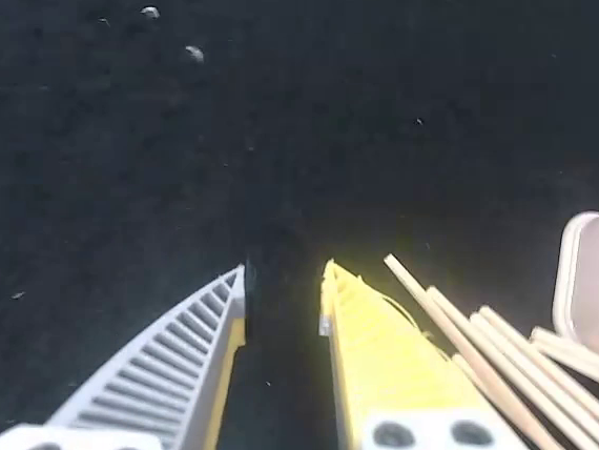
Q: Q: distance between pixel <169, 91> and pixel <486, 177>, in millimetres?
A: Approximately 151 mm.
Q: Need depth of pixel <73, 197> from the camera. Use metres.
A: Somewhere near 0.191 m.
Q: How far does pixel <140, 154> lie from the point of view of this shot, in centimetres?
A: Looks like 20.1 cm.
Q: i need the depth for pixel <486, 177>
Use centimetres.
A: Pixel <486, 177> sits about 22.6 cm away.
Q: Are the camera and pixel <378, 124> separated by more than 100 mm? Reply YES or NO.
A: YES
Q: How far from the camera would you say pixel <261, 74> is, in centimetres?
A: The camera is 22.3 cm from pixel <261, 74>.
